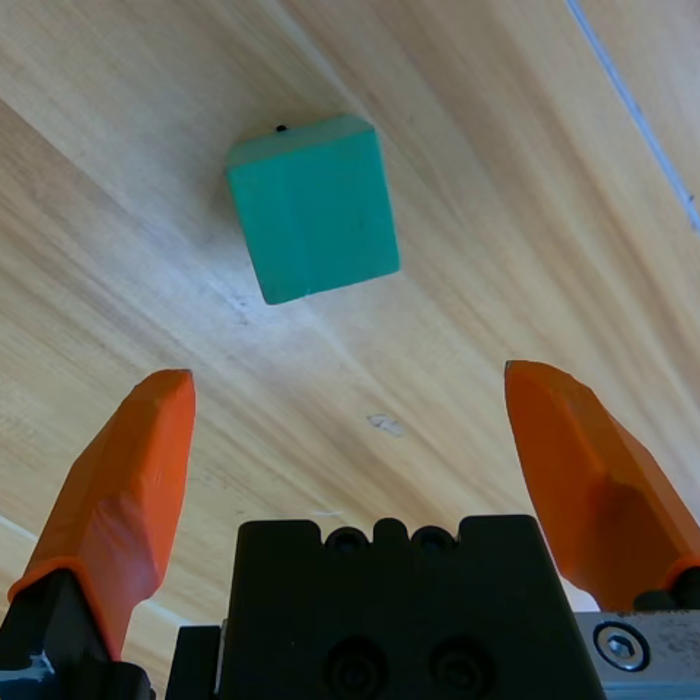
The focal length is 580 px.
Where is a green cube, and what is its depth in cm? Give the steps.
Pixel: (312, 209)
Edges: (241, 225), (387, 187)
Size in pixels = √((387 - 241)² + (225 - 187)²) = 151 px
Physical size ≈ 4.0 cm
Distance = focal length × physical size / size in pixels = 580 × 4.0 / 151 = 15.4 cm
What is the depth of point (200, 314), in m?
0.208
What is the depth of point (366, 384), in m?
0.229
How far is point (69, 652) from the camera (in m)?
0.077
